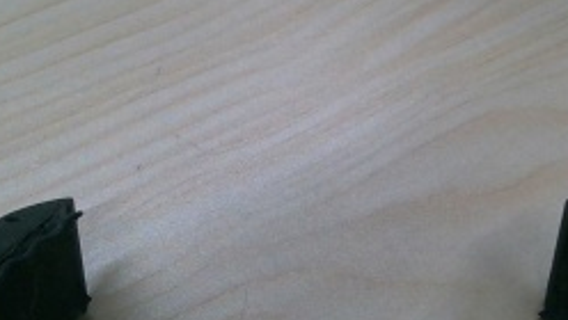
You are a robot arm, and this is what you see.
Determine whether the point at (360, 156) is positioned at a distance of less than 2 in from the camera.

no

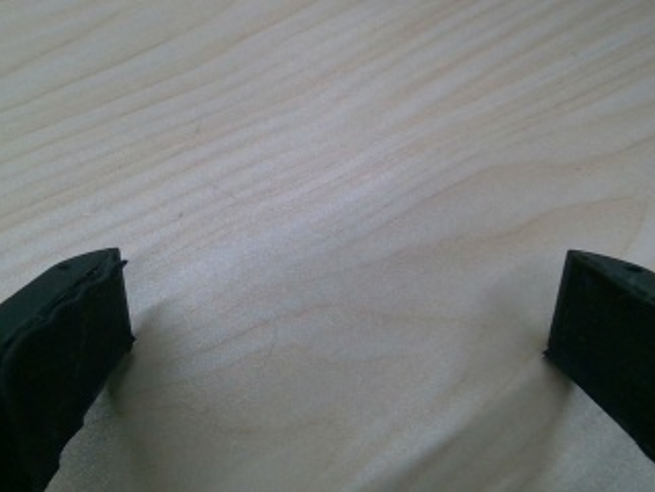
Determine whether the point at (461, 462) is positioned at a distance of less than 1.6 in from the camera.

no

